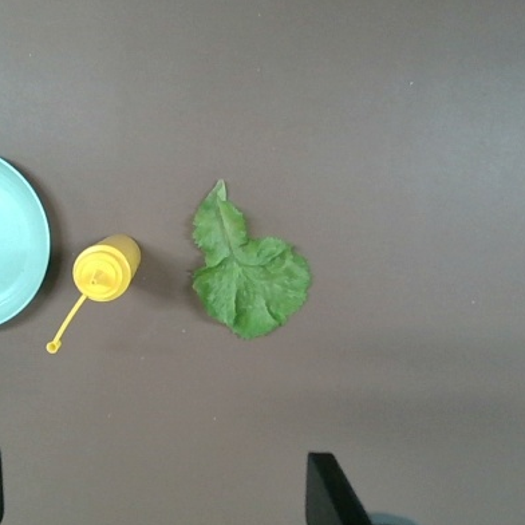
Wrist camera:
In the pointing direction, the distance still to close between the jaws and the leaf near column 248, row 273 is 39.8 centimeters.
Taken left-right from the claw, the leaf near column 248, row 273 is located 7.3 centimeters to the right.
In the tool frame, the leaf near column 248, row 273's up/down displacement from the approach line is 1.5 centimeters up.
